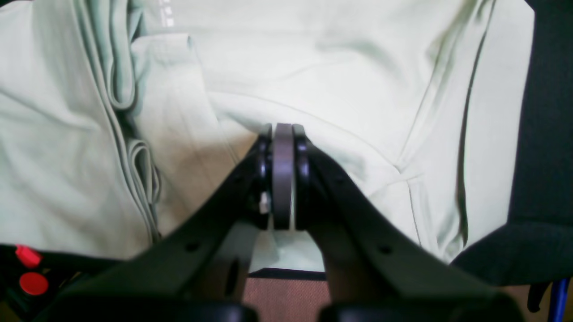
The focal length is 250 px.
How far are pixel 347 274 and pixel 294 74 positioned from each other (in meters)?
0.12

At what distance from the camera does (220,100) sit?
15.1cm

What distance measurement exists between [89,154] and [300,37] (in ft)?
0.54

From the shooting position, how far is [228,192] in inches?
3.09

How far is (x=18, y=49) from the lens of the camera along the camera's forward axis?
0.15 meters

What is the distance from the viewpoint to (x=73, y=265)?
0.19 meters

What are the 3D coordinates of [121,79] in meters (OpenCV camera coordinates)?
(-0.099, -0.049, 0.146)

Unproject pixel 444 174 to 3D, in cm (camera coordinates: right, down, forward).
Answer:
(11.3, 1.0, 17.6)

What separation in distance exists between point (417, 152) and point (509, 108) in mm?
90

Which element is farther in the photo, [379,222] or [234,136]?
[234,136]

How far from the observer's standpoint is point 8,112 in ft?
0.53

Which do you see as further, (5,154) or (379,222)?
(5,154)

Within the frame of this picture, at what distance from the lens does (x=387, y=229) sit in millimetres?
64

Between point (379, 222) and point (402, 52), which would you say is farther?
point (402, 52)

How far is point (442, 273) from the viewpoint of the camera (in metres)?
0.05

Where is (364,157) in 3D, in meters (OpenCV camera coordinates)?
(0.046, -0.002, 0.146)

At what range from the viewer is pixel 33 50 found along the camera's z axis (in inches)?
5.85

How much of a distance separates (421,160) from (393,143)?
27 millimetres

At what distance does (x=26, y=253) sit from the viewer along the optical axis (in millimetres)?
183

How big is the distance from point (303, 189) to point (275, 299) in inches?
6.01

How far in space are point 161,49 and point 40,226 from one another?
164mm
